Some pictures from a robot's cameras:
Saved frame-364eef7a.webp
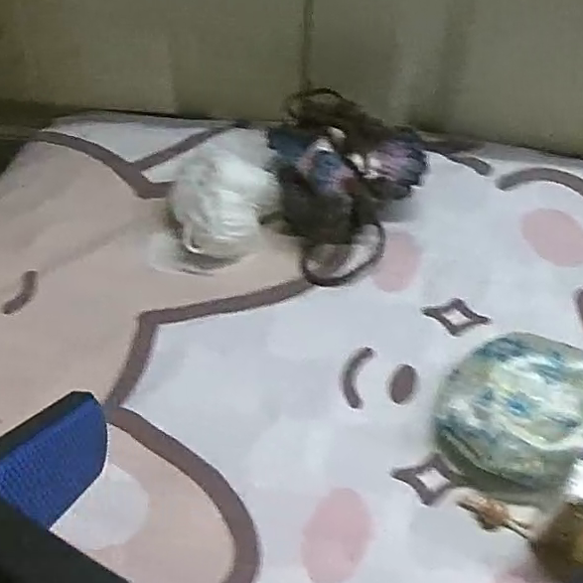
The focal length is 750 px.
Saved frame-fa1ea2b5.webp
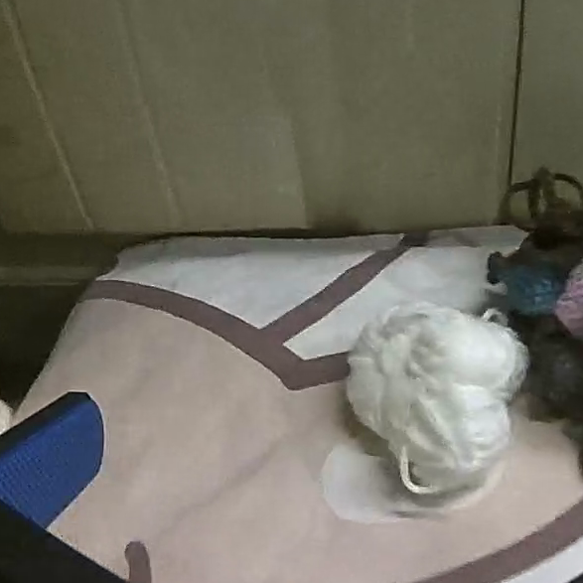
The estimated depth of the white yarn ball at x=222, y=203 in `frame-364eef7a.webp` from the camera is 0.409 meters.
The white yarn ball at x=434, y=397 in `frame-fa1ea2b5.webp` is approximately 0.060 meters in width.
